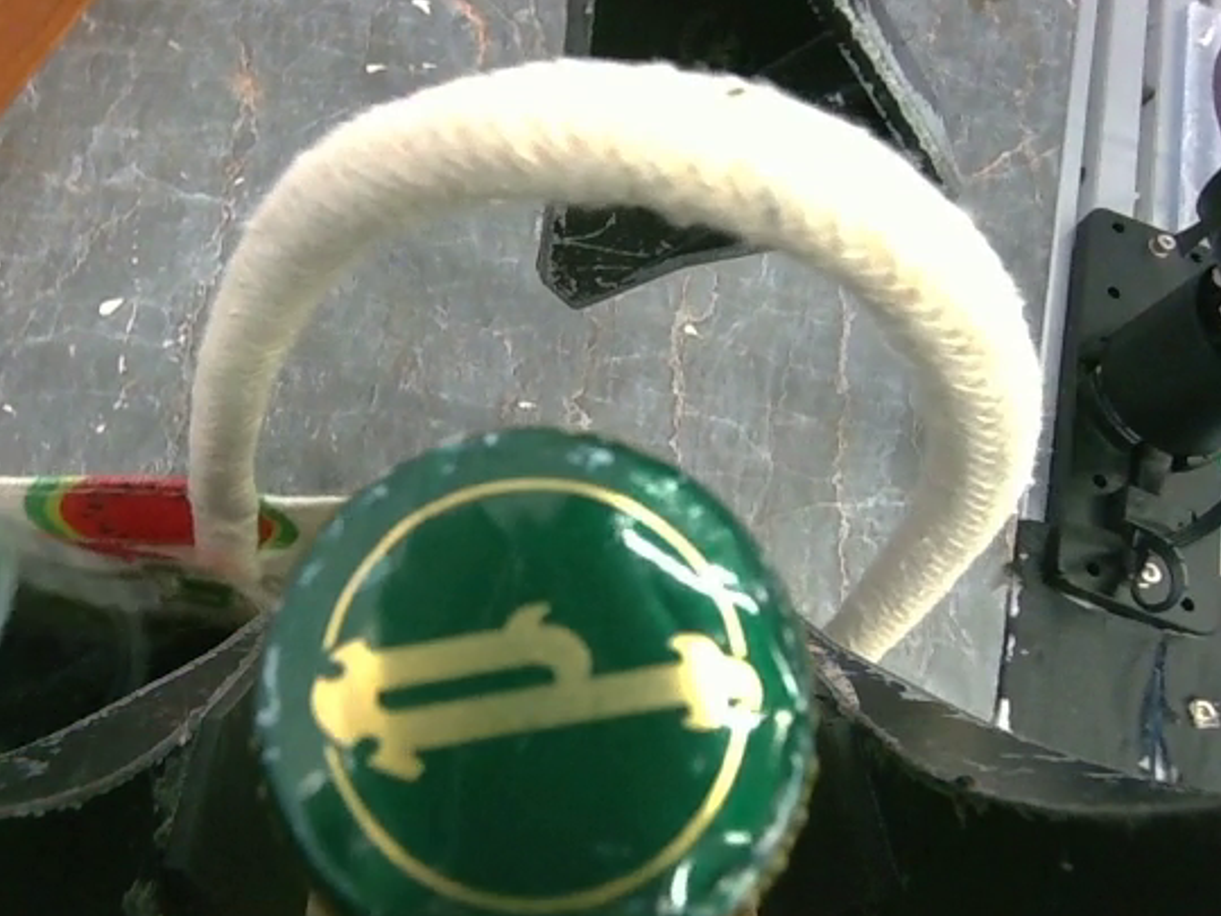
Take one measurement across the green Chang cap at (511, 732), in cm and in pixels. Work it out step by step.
Physical size ≈ 4.6 cm
Edges: (310, 871), (763, 560)
Size in pixels = sqrt((763 - 310)^2 + (871 - 560)^2) = 549 px
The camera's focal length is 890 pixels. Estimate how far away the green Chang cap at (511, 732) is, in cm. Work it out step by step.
Depth = focal length * physical size / size in pixels = 890 * 4.6 / 549 = 7.5 cm
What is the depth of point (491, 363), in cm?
34.7
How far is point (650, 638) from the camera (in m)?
0.072
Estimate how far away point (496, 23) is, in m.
0.416
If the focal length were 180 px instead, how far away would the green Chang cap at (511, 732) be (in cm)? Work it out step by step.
Depth = focal length * physical size / size in pixels = 180 * 4.6 / 549 = 1.5 cm
